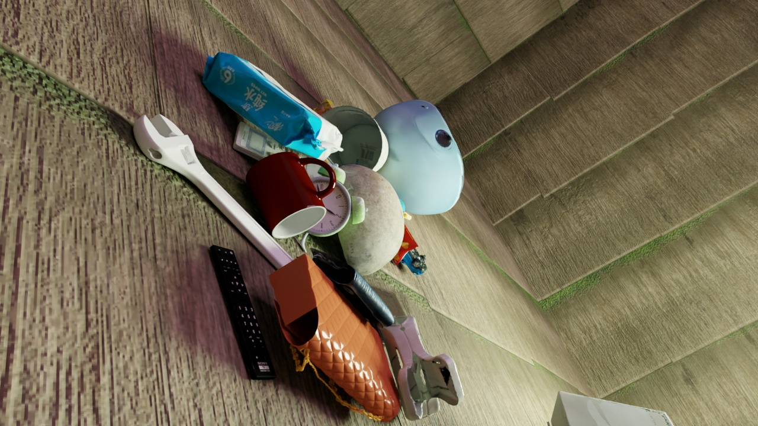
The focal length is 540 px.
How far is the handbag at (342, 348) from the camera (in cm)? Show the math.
Edge pixels: (271, 273), (398, 414)
Actual span parallel to the image plane ≈ 19.6 cm
Span in pixels = √((398 - 271)² + (414 - 273)²) = 190 px
Depth = focal length · actual span / span in pixels = 540 · 19.6 / 190 = 55.7 cm
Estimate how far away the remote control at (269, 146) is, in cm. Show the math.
Edge pixels: (237, 129), (319, 175)
Actual span parallel to the image plane ≈ 13.1 cm
Span in pixels = √((319 - 237)² + (175 - 129)²) = 94 px
Depth = focal length · actual span / span in pixels = 540 · 13.1 / 94 = 75.3 cm
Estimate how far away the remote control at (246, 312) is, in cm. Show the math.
Edge pixels: (220, 246), (263, 379)
Actual span parallel to the image plane ≈ 13.2 cm
Span in pixels = √((263 - 220)² + (379 - 246)²) = 140 px
Depth = focal length · actual span / span in pixels = 540 · 13.2 / 140 = 50.9 cm
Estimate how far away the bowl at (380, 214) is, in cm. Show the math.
Edge pixels: (370, 169), (363, 276)
Actual span parallel to the image plane ≈ 16.6 cm
Span in pixels = √((370 - 363)² + (276 - 169)²) = 107 px
Depth = focal length · actual span / span in pixels = 540 · 16.6 / 107 = 83.8 cm
